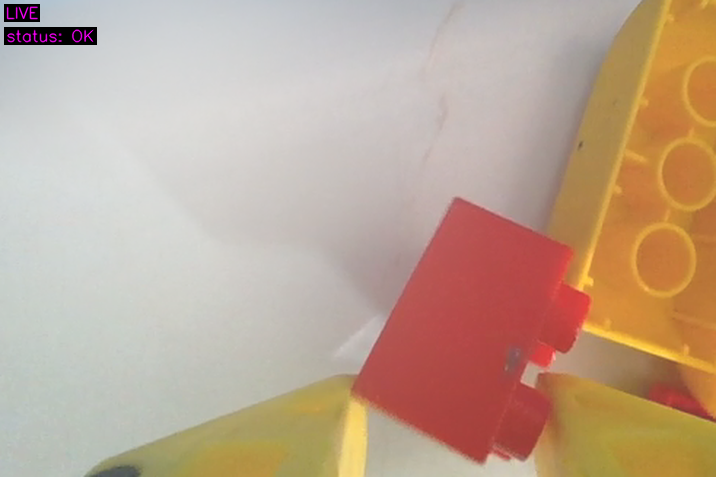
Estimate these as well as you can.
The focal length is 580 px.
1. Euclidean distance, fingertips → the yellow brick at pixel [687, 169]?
The gap is 58 mm.
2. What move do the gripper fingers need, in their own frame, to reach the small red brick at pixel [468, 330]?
The fingertips need to go 3 mm right, 20 mm up and 6 mm back.
